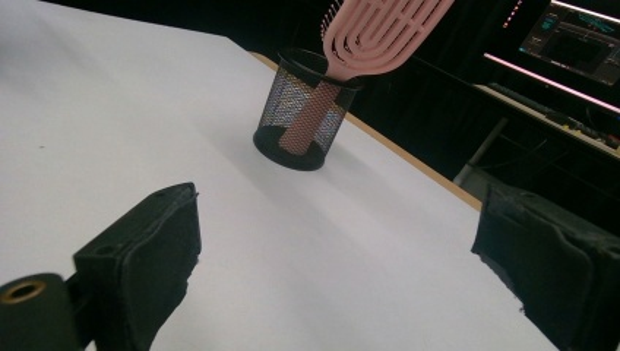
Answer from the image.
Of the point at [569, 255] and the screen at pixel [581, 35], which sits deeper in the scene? The farther one is the screen at pixel [581, 35].
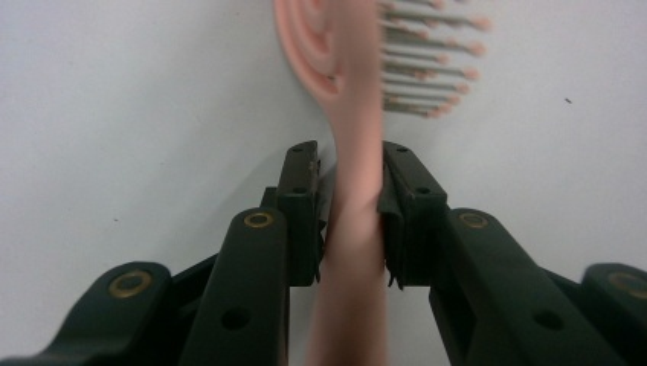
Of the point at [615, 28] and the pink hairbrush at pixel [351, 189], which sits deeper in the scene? The farther one is the point at [615, 28].
